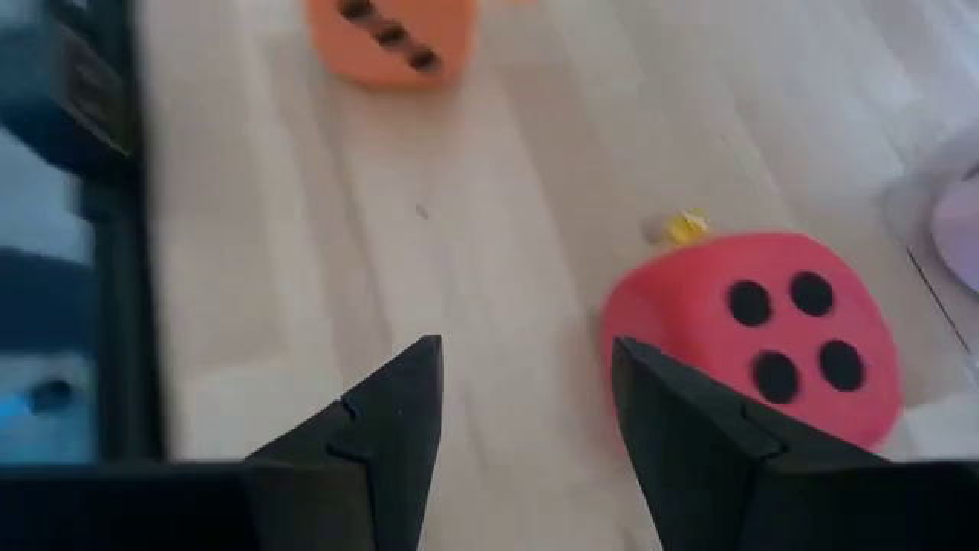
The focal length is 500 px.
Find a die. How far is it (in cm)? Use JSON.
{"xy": [392, 43], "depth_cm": 24.7}
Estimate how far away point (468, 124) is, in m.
0.28
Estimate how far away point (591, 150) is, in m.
0.28
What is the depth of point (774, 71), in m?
0.32
